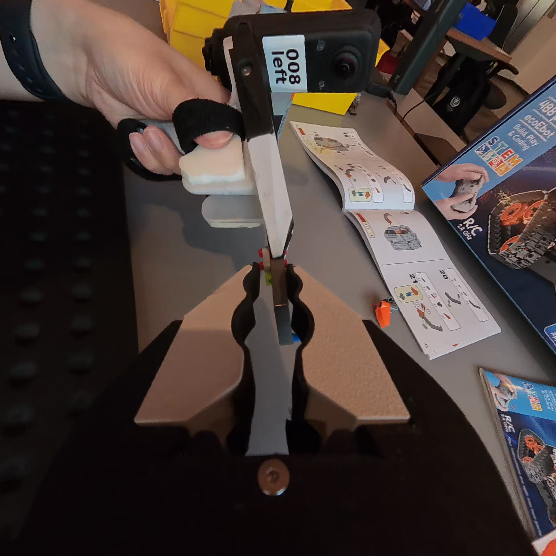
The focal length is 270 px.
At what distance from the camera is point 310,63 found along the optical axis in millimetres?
202

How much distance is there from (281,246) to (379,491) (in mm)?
114

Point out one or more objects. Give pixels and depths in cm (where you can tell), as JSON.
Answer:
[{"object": "grey tabletop", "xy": [172, 266], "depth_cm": 21.3}, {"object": "yellow bin", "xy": [227, 10]}, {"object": "thin grey building-kit beam", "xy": [279, 303], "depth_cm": 14.2}, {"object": "smaller blue booklet", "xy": [545, 449], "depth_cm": 22.4}, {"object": "blue kit box", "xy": [528, 186], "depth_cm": 29.9}, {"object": "open instruction booklet", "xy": [396, 234], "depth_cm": 31.8}]

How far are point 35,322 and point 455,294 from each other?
37.0 cm

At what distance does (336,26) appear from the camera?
18.5 cm

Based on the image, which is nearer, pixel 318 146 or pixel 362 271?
pixel 362 271

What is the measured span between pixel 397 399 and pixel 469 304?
0.982 ft

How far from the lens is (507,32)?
2280 millimetres

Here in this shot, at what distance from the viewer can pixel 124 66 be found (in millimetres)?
160

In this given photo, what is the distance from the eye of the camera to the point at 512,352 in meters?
0.28

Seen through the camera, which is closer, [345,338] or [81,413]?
[345,338]

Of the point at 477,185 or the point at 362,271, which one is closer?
the point at 362,271

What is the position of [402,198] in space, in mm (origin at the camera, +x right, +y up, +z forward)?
(165, 104, 363)

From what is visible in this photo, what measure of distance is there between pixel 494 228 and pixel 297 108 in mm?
329

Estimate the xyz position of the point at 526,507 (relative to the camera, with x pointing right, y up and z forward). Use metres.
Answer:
(0.185, -0.171, 0.190)

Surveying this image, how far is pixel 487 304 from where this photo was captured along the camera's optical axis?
0.32 m

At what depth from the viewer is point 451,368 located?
24.5 centimetres

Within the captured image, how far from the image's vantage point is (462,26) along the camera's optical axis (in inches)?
67.73
